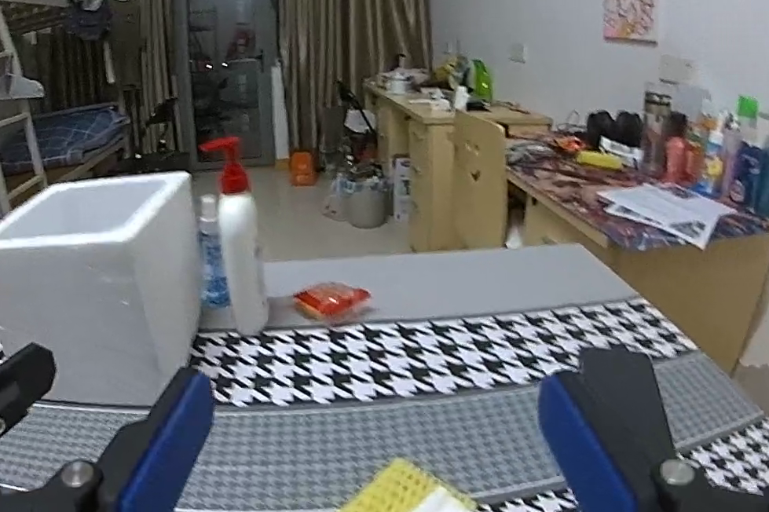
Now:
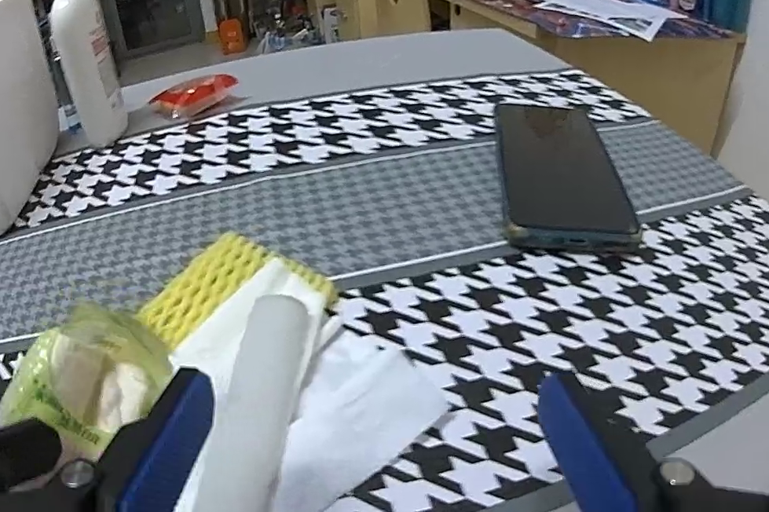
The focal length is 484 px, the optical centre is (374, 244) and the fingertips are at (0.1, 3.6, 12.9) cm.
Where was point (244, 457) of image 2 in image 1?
out of view
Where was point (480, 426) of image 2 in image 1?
out of view
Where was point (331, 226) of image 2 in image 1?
[466, 453]
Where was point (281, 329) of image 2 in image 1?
out of view
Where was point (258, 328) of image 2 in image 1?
out of view
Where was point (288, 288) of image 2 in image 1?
[451, 508]
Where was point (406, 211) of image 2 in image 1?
[517, 444]
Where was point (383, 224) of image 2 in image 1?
[502, 455]
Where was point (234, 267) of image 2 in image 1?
[409, 488]
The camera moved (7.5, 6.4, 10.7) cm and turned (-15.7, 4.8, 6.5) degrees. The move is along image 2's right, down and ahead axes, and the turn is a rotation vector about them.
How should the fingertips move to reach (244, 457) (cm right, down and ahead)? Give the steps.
Match in image 1: out of view, so can't triangulate
Estimated depth ≈ 15.0 cm
Right of the camera ≈ -4.5 cm
Down from the camera ≈ 7.3 cm
Offset = (right, down, depth) - fingertips = (-4.5, 7.3, 15.0) - (0.1, 3.6, 12.9) = (-4.6, 3.7, 2.1) cm
Would the fingertips close on that exact spot? no
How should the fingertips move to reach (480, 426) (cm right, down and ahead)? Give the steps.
Match in image 1: out of view, so can't triangulate
Estimated depth ≈ 16.5 cm
Right of the camera ≈ 3.9 cm
Down from the camera ≈ 6.6 cm
Offset = (right, down, depth) - fingertips = (3.9, 6.6, 16.5) - (0.1, 3.6, 12.9) = (3.8, 3.0, 3.6) cm
Would the fingertips close on that exact spot? no
